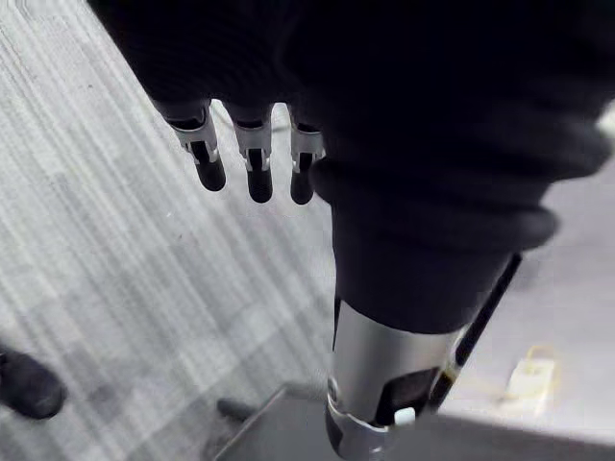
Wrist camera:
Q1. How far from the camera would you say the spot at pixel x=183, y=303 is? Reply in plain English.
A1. In camera coordinates, the spot at pixel x=183, y=303 has a depth of 59.2cm.

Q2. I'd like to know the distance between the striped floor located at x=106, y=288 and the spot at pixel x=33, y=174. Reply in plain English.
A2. The straight-line distance between the striped floor located at x=106, y=288 and the spot at pixel x=33, y=174 is 22.7cm.

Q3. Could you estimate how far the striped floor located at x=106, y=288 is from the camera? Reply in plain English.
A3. The camera sees the striped floor located at x=106, y=288 at a depth of 52.3cm.

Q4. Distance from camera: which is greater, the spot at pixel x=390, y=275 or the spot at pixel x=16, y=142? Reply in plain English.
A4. Looking at the spot at pixel x=390, y=275 and the spot at pixel x=16, y=142, the one further back is the spot at pixel x=16, y=142.

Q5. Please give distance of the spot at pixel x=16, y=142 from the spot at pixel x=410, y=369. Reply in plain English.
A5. Going straight from the spot at pixel x=16, y=142 to the spot at pixel x=410, y=369 covers 69.8cm.

